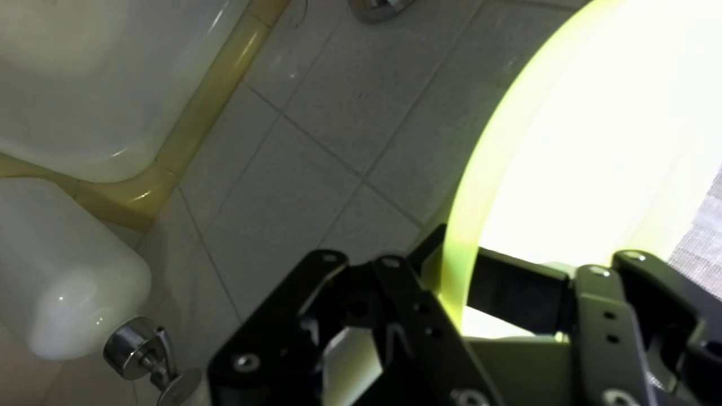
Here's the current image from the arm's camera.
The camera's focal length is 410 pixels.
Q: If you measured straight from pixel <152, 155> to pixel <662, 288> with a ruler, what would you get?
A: ~14.8 in.
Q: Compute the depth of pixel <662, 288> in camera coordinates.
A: ~4.2 in.
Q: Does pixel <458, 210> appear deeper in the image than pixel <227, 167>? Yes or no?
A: No.
